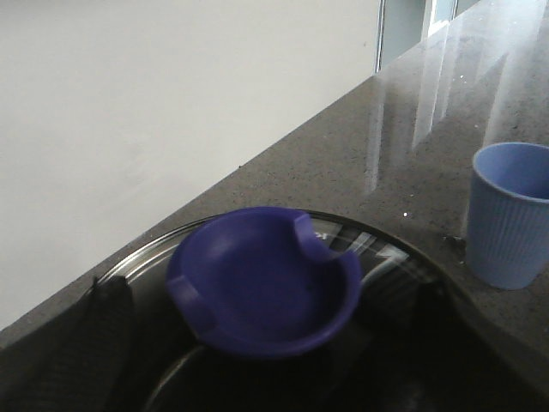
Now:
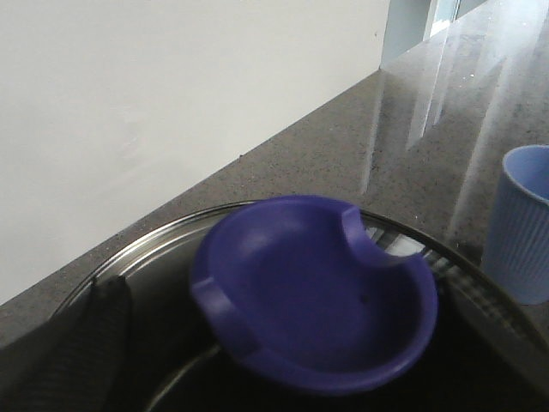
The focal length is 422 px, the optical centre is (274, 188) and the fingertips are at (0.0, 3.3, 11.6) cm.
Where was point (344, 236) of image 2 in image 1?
[296, 238]
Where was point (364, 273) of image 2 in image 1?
[310, 267]
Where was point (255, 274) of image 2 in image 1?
[222, 271]
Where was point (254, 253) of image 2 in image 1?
[222, 255]
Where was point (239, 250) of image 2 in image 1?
[209, 253]
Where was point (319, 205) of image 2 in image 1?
[276, 214]
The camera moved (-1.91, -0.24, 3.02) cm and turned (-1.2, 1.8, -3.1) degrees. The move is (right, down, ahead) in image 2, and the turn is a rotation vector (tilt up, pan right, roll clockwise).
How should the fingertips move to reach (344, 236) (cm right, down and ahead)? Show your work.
In image 1: (296, 238)
Lens distortion: small
With the camera's turn undone = (296, 238) rotated by (1.2, -1.8, 3.1) degrees = (280, 230)
Shift in x = 280 - 344 = -64 px
Pixels from centre = 280 - 274 = 6 px
Depth = (focal length * move right - pixels from centre * move ahead) / shift = (422 * (-1.91) - 6 * 3.02) / (-64) = (-806.02 - 18.12) / (-64) = -824.14 / (-64) = 12.9 cm
Right of the camera = (x - centre x) * depth / focal length = (344 - 274) * 12.9 / 422 = 2.1 cm
Down from the camera = (y - centre y) * depth / focal length = (236 - 188) * 12.9 / 422 = 1.5 cm
Offset = (right, down, depth) - fingertips = (2.1, 1.5, 12.9) - (0.0, 3.3, 11.6) = (2.1, -1.8, 1.3) cm
Between the fingers? no
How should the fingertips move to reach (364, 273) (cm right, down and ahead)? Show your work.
In image 1: (310, 267)
Lens distortion: small
With the camera's turn undone = (310, 267) rotated by (1.2, -1.8, 3.1) degrees = (293, 259)
Shift in x = 293 - 364 = -71 px
Pixels from centre = 293 - 274 = 19 px
Depth = (focal length * move right - pixels from centre * move ahead) / shift = (422 * (-1.91) - 19 * 3.02) / (-71) = (-806.02 - 57.38) / (-71) = -863.4 / (-71) = 12.2 cm
Right of the camera = (x - centre x) * depth / focal length = (364 - 274) * 12.2 / 422 = 2.6 cm
Down from the camera = (y - centre y) * depth / focal length = (273 - 188) * 12.2 / 422 = 2.5 cm
Offset = (right, down, depth) - fingertips = (2.6, 2.5, 12.2) - (0.0, 3.3, 11.6) = (2.6, -0.8, 0.6) cm
Between the fingers? maybe
